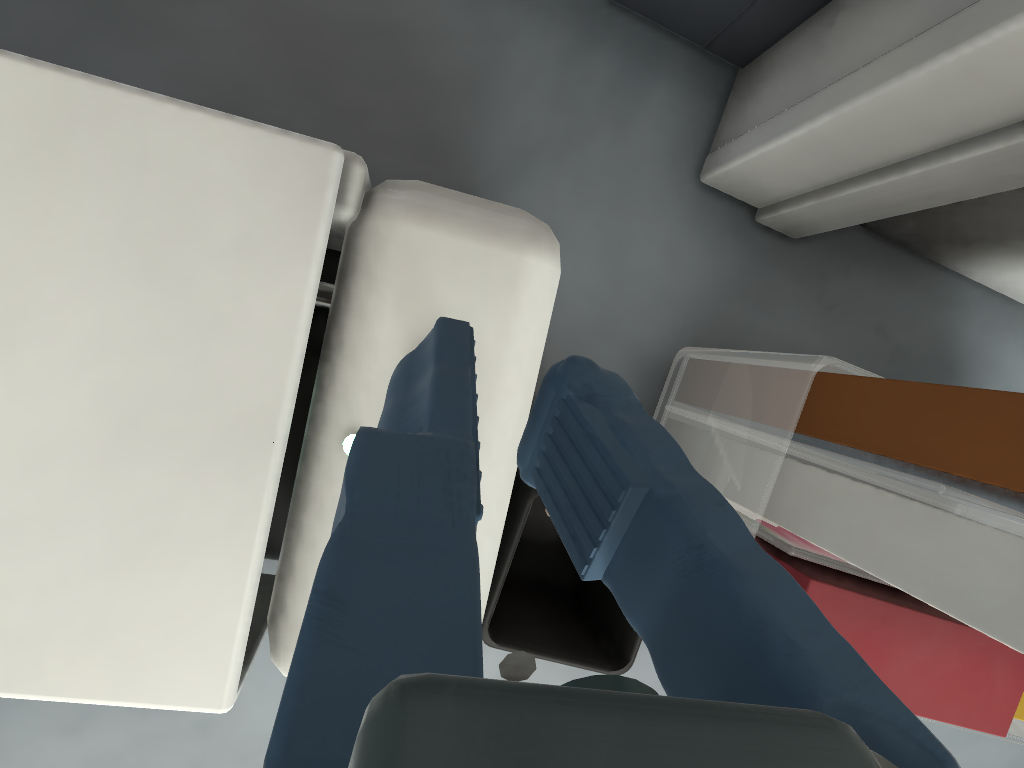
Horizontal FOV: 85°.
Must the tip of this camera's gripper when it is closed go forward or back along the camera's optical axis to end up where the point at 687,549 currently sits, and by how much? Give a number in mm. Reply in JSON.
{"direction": "back", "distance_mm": 52}

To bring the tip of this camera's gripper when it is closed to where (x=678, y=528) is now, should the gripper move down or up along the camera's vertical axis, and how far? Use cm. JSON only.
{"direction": "down", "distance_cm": 2.8}

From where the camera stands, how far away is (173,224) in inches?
6.88

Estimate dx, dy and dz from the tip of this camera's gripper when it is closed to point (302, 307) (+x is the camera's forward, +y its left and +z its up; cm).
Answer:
(3.4, 5.6, 2.3)

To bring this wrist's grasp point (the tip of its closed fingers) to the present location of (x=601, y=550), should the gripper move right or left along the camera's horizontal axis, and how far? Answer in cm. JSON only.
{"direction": "right", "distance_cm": 3.1}

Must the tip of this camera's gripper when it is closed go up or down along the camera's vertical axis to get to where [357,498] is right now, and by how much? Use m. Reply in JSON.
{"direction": "down", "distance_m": 0.018}

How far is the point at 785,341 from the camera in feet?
1.277

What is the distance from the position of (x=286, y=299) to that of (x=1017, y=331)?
518 mm

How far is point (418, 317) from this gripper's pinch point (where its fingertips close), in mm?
56

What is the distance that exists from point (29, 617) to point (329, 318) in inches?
5.25

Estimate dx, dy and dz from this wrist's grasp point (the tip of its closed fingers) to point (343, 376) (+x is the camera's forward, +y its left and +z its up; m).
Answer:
(0.047, 0.046, 0.001)

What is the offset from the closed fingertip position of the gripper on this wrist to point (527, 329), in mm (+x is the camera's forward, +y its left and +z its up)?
(58, -19, 18)

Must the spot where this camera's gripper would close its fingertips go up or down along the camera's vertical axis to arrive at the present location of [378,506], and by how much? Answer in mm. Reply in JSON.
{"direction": "down", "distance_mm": 19}

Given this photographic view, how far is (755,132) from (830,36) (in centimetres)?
5.2

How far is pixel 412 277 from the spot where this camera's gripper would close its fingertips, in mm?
62

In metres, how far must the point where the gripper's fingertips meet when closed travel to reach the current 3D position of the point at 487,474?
0.070

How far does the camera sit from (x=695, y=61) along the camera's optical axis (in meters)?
0.357

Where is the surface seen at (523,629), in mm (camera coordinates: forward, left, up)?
(297, -6, -130)

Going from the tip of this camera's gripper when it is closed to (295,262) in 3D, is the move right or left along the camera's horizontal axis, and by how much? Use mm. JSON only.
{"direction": "left", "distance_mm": 57}

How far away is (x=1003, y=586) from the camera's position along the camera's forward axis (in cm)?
16.0
